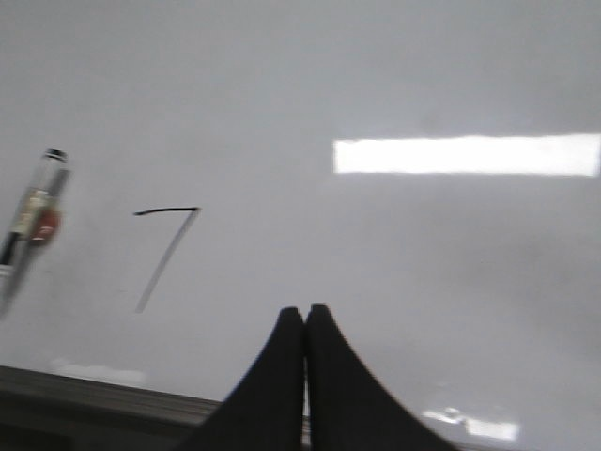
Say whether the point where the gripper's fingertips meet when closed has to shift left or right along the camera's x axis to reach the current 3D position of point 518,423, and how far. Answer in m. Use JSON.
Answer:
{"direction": "right", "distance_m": 0.130}

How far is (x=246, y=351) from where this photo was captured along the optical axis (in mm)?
337

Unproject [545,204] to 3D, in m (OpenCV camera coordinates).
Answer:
(0.171, -0.008, 0.329)

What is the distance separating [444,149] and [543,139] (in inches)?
2.78

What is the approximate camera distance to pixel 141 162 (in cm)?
42.1

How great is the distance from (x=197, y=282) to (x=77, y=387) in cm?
11.7

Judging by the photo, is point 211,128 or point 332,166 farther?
point 211,128

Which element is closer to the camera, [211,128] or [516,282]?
[516,282]

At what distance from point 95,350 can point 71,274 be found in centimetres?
7.2

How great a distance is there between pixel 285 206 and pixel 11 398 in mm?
262

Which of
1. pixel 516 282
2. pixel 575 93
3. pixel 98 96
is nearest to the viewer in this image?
pixel 516 282

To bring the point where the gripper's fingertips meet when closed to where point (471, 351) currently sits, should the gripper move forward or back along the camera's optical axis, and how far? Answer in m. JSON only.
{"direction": "forward", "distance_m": 0.187}

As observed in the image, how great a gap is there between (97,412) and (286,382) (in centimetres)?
32.3

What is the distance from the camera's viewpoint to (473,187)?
34.5 centimetres

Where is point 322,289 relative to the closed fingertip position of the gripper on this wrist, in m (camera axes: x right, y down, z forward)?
(0.013, 0.023, 0.224)

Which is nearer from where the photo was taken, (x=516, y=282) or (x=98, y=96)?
(x=516, y=282)

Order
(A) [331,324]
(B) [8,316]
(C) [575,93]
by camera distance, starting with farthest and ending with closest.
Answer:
(B) [8,316] → (C) [575,93] → (A) [331,324]

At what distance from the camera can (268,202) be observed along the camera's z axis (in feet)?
1.24

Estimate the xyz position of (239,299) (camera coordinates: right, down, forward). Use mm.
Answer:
(-49, 64, 353)

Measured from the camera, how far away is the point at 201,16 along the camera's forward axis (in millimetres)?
471

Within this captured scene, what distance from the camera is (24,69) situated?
0.50 metres

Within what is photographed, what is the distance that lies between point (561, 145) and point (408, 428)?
0.34 m

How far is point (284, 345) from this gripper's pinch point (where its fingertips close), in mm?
27

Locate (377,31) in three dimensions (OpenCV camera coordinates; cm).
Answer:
(6.5, -16.6, 41.6)

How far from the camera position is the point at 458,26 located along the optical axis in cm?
39.9

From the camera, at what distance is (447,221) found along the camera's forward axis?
340mm

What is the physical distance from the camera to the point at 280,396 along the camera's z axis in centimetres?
7.5
